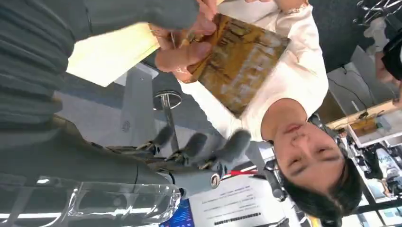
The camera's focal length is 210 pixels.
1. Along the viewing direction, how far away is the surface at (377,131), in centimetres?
Roughly 219.6cm.
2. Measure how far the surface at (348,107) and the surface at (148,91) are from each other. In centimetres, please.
203.5cm or so.
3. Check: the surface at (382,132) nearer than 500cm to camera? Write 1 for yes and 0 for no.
1
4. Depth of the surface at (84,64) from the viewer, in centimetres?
Approximately 55.6cm.
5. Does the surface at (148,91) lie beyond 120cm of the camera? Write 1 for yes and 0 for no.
1
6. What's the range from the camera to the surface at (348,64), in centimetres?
Looks like 247.0cm.
